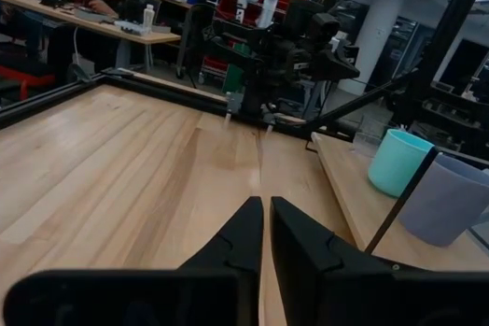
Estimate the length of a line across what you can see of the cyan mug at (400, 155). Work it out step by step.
Physical size ~ 11.4 cm
Opposite edges: (380, 191), (412, 135)
Size in pixels = sqrt((412 - 380)**2 + (191 - 135)**2) = 64 px
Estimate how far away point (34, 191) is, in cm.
33.5
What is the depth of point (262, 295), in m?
0.296
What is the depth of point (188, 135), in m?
0.578
